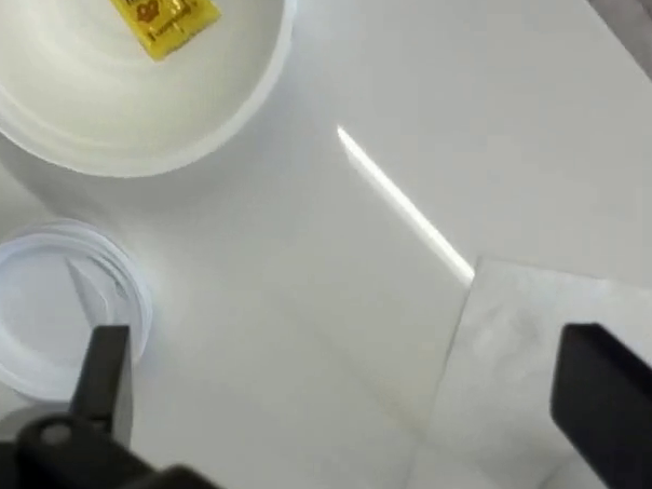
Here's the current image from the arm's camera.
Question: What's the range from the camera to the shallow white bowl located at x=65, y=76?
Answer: 36.5 centimetres

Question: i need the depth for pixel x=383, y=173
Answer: 40.7 centimetres

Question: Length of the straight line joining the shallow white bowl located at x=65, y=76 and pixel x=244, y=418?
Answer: 21.6 centimetres

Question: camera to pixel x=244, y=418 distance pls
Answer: 45.5 centimetres

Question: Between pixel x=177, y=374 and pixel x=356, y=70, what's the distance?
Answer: 19.2 centimetres

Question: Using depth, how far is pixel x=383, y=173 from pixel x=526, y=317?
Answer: 11.3 centimetres

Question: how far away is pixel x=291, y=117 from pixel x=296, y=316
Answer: 11.0 centimetres

